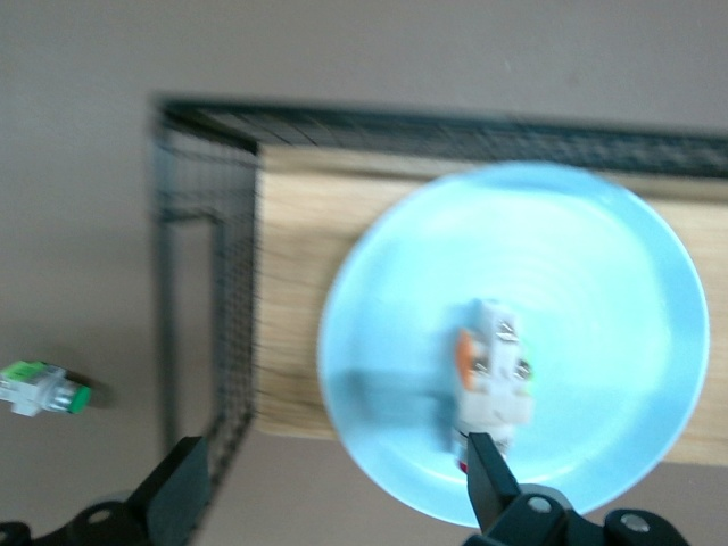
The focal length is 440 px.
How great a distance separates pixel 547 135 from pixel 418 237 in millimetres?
73

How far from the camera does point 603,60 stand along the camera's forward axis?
13.53 inches

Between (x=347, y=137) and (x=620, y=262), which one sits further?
(x=620, y=262)

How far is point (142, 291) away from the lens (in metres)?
0.39

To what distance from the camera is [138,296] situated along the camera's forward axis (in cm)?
38.8

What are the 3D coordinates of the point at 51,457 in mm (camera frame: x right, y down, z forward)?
(-306, 174, 423)

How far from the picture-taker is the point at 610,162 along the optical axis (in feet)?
0.64

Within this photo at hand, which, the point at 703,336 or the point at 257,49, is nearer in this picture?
the point at 703,336

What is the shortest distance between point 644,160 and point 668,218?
0.158 ft

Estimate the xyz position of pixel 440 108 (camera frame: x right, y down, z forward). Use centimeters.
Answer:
(5.9, -13.6, 35.2)

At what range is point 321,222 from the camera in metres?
0.21

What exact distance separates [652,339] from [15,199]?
48.0 cm

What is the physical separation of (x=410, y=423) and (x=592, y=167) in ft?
0.52

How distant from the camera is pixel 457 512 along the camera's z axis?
0.23 meters

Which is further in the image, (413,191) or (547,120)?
(547,120)

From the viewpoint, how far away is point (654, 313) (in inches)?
8.73

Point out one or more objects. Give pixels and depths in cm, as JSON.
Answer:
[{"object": "red button", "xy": [490, 381], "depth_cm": 19.3}, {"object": "plate", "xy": [580, 263], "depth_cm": 21.7}]

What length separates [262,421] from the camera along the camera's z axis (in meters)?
0.23
